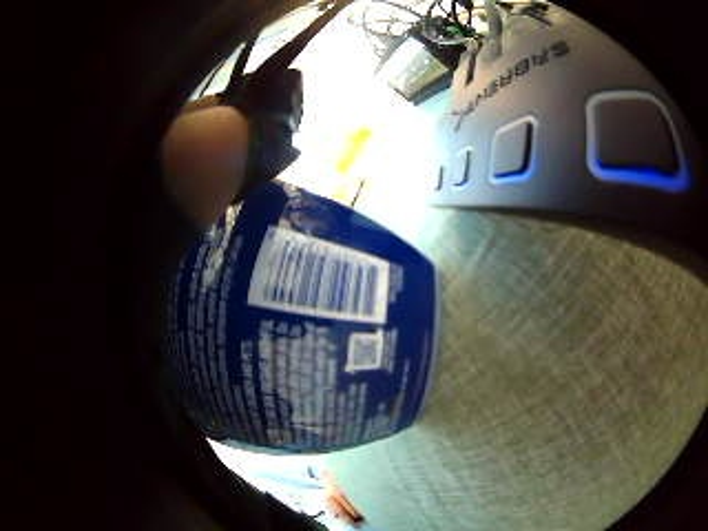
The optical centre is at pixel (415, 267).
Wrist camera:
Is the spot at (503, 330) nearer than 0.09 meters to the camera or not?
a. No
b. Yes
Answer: b. Yes
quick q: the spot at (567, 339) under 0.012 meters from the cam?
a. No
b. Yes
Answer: a. No
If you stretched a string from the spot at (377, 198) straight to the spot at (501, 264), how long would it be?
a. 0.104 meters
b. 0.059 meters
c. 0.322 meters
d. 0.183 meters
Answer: d. 0.183 meters
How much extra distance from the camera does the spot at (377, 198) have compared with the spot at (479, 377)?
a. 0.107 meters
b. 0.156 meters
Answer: b. 0.156 meters
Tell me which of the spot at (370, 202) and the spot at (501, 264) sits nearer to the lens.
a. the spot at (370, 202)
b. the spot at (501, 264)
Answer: b. the spot at (501, 264)
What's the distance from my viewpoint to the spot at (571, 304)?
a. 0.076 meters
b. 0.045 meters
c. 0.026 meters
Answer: c. 0.026 meters
